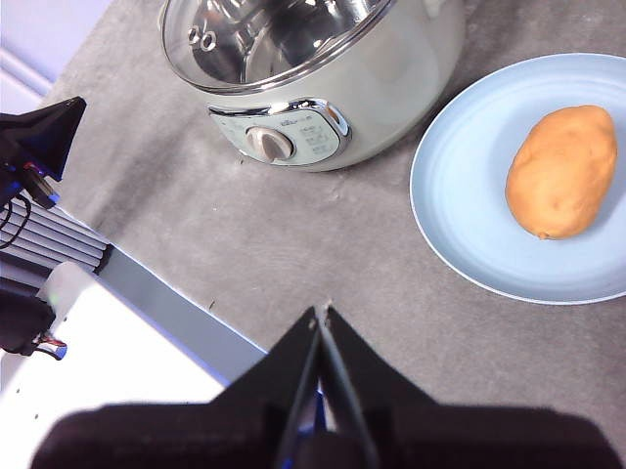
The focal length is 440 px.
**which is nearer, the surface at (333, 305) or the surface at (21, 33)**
The surface at (333, 305)

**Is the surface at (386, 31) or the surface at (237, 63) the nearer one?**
The surface at (386, 31)

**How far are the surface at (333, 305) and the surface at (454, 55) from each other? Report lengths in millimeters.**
233 mm

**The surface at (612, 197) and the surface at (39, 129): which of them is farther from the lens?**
The surface at (39, 129)

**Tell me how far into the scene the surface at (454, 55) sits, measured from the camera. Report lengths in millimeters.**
368 mm

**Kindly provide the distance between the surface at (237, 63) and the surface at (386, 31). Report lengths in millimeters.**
190 mm

